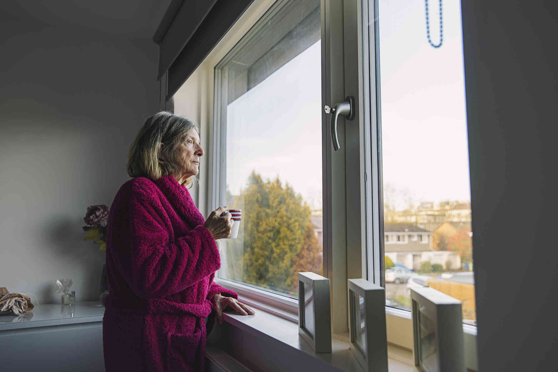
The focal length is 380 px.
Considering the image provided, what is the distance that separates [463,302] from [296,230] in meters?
0.69

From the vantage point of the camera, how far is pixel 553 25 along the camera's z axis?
45 cm

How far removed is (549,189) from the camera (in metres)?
0.44

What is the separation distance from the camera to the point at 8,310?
179 centimetres

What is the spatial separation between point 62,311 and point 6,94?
48.0 inches

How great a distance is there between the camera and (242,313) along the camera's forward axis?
1.30m

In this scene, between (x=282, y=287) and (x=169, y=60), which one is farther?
(x=169, y=60)

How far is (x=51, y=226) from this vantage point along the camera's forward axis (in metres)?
2.16

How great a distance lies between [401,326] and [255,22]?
1.38 m

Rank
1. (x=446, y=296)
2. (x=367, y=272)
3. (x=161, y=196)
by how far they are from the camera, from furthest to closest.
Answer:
(x=161, y=196)
(x=367, y=272)
(x=446, y=296)

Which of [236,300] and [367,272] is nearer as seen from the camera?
[367,272]

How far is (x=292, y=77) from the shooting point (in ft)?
4.62

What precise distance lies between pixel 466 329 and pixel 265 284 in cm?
92

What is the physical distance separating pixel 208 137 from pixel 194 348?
117 centimetres

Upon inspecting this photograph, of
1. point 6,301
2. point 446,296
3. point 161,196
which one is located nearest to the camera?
point 446,296

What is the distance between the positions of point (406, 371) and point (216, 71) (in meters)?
1.80

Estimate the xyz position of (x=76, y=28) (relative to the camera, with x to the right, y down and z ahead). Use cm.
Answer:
(-121, -95, 229)

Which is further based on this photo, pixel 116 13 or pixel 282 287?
pixel 116 13

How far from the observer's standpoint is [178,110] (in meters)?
2.06

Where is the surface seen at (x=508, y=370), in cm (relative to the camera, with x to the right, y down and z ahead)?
(27, 22, 45)

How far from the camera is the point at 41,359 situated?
1.70 metres

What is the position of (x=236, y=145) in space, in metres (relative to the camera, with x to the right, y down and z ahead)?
(-0.21, -0.20, 1.86)

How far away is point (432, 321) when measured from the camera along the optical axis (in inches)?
23.7
